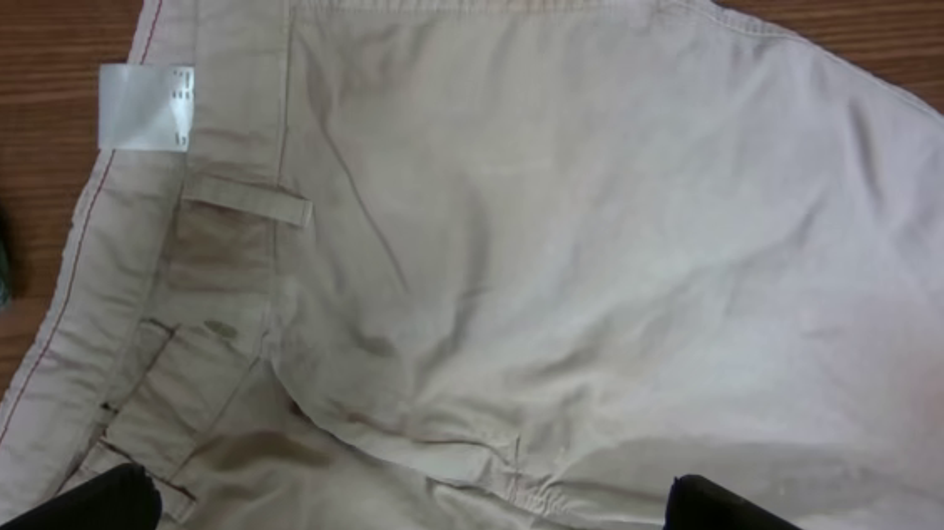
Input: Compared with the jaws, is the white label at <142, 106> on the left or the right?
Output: left
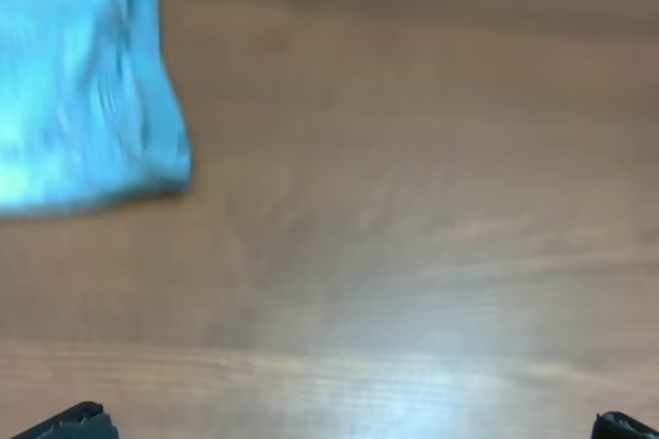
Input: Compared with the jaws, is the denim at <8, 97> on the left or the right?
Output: left
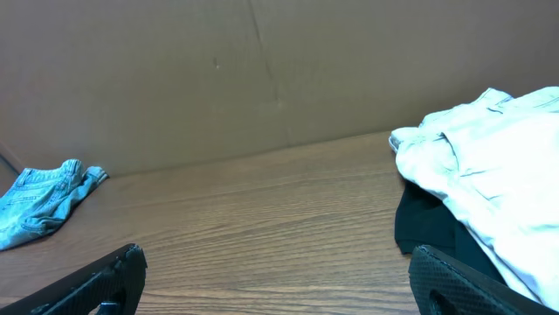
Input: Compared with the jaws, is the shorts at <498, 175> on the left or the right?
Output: right
